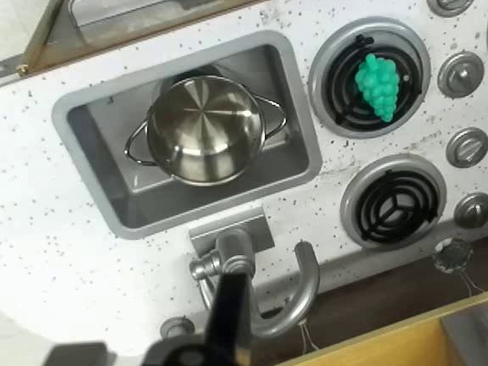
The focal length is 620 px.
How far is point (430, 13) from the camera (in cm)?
64.8
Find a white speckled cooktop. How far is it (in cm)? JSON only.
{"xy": [88, 285], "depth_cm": 74.5}
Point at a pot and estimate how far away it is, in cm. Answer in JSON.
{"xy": [205, 129], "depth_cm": 69.0}
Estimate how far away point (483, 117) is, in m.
0.728
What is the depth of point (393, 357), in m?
0.547
